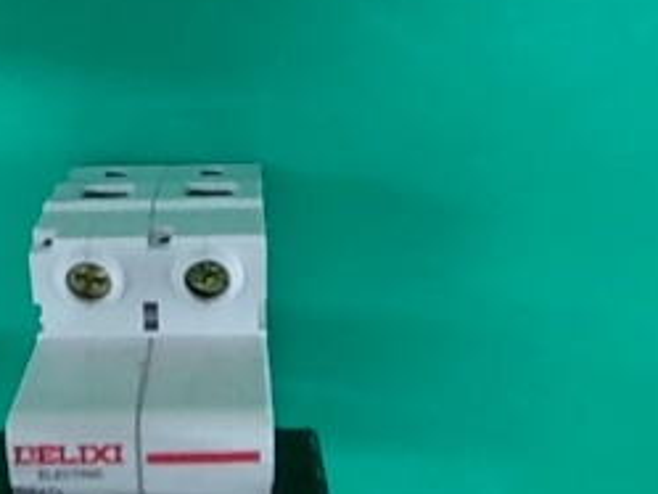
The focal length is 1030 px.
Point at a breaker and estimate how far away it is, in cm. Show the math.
Pixel: (144, 423)
Opposite edges: (9, 447), (273, 444)
Size in the image = sqrt((273 - 9)^2 + (447 - 444)^2) = 264 px
Real size ≈ 3.6 cm
Depth = focal length * real size / size in the image = 1030 * 3.6 / 264 = 14.0 cm
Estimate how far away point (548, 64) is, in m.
0.19
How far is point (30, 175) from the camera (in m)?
0.20
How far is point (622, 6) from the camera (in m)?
0.18
